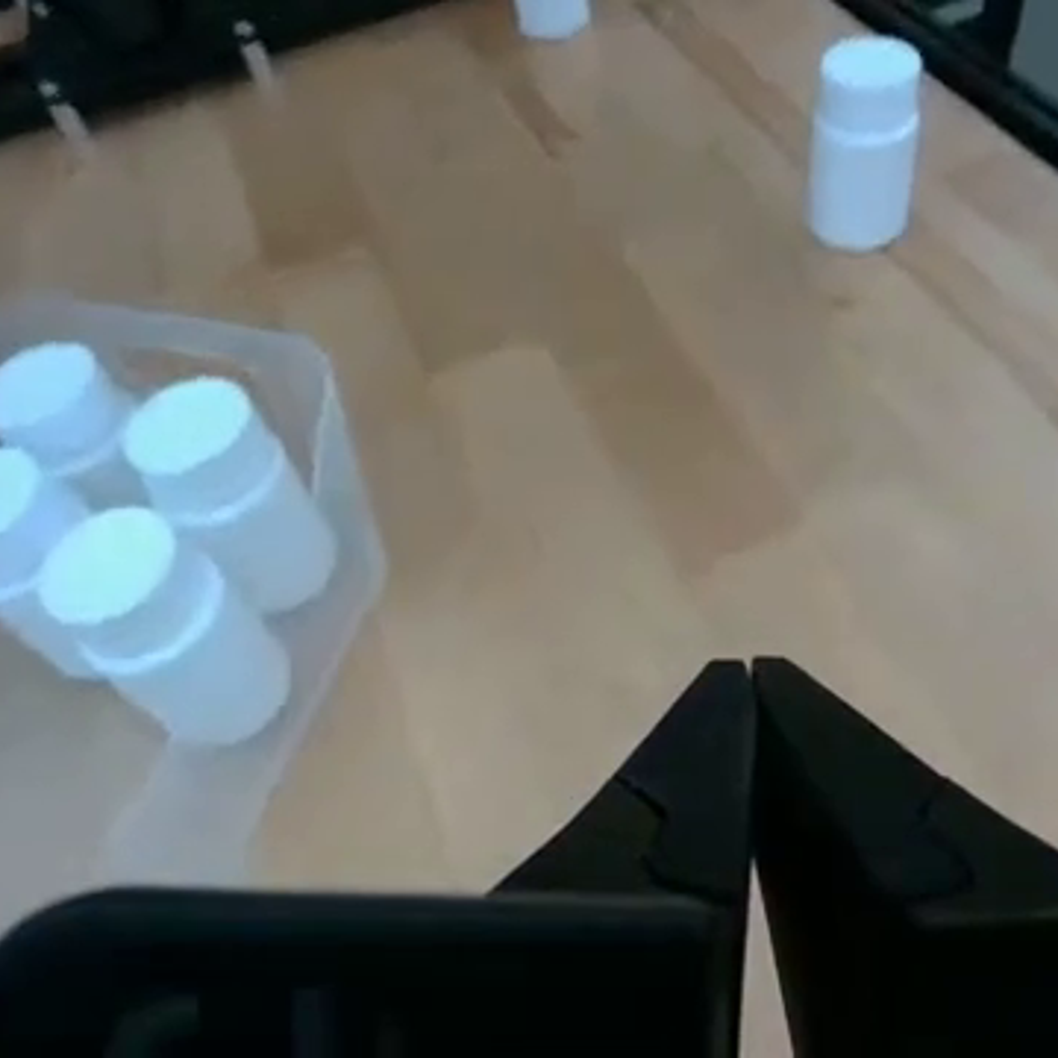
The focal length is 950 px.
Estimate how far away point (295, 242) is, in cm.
43.5
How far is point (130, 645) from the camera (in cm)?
23.9
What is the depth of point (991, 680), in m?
0.271
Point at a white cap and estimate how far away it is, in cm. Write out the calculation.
Position in the image: (865, 98)
Edge pixels: (821, 83), (918, 83)
Apparent span = 918 - 821 = 97 px
True span ~ 3.4 cm
Depth = focal length * true span / apparent span = 950 * 3.4 / 97 = 33.3 cm
